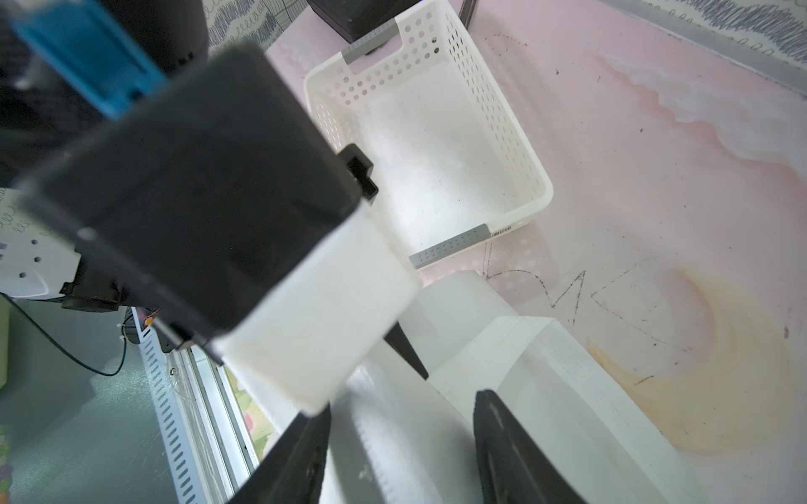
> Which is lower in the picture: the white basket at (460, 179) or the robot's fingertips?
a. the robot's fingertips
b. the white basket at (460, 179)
a
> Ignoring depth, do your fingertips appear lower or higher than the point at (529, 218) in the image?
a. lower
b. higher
a
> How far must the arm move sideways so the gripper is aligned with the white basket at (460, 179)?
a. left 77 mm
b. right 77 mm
b
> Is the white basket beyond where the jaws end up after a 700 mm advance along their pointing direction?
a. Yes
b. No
b
